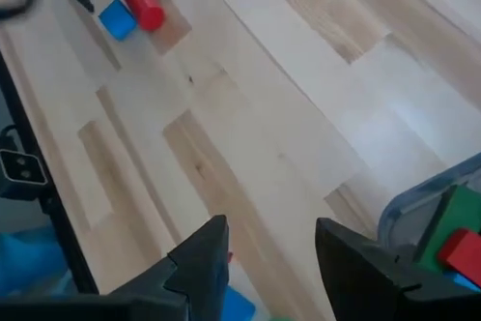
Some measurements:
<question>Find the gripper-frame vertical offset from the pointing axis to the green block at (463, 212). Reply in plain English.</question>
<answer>The up/down move of the end effector in its own frame that lines it up with the green block at (463, 212) is 3.8cm down.</answer>
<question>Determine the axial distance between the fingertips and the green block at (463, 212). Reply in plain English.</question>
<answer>The approach-axis offset between the TCP and the green block at (463, 212) is 8.8cm.</answer>
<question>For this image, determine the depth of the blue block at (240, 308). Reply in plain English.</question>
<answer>The blue block at (240, 308) appears at a camera distance of 24.3cm.</answer>
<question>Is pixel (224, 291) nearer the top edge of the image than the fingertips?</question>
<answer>No.</answer>
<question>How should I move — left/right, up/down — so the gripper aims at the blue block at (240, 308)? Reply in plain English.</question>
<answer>Centering the claw on the blue block at (240, 308) means moving it 1.3cm left and 12.6cm down.</answer>
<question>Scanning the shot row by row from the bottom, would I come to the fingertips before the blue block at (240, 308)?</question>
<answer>No.</answer>
